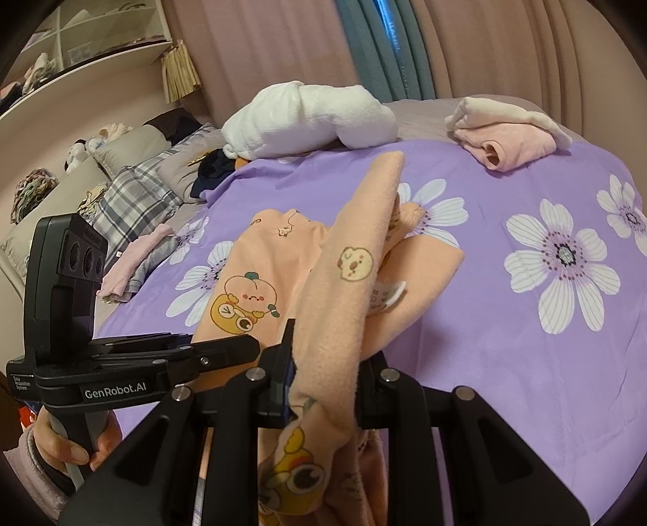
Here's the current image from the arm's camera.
The plaid cloth at (138, 198) or the surface at (402, 404), farther from camera? Reply in plain English. -> The plaid cloth at (138, 198).
Quick one: depth of the surface at (499, 280)? Reply in plain English. -> Roughly 26.3 cm.
If you stretched a string from the surface at (313, 325) straight to the plaid cloth at (138, 198), how long would it be? Reply in plain English. -> 103.4 cm
